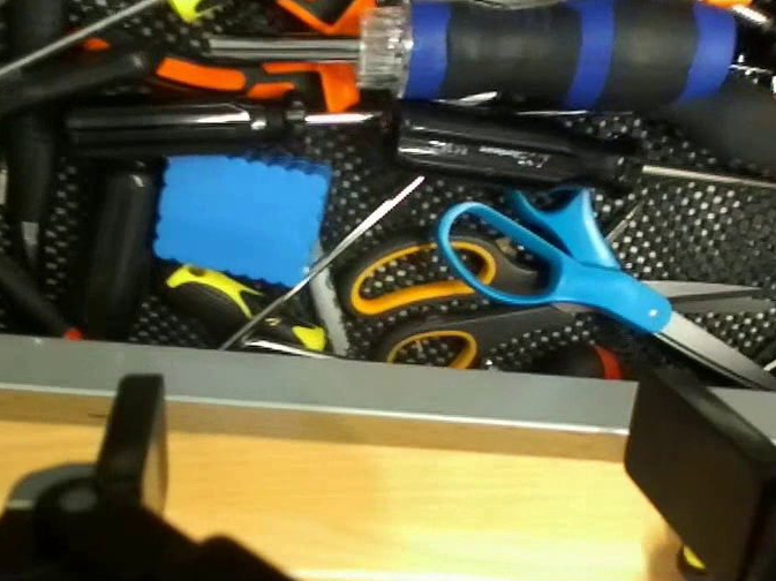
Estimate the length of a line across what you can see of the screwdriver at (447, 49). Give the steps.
True span: about 19.4 cm
Endpoints: (210, 49), (735, 49)
Span in the image = 735 - 210 = 525 px
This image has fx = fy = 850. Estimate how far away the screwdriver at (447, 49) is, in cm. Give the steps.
Depth = focal length * true span / span in the image = 850 * 19.4 / 525 = 31.4 cm
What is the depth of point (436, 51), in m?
0.31
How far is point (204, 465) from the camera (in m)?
0.28
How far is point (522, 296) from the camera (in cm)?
37.3
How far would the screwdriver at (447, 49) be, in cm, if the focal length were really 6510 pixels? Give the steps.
Depth = focal length * true span / span in the image = 6510 * 19.4 / 525 = 240.6 cm
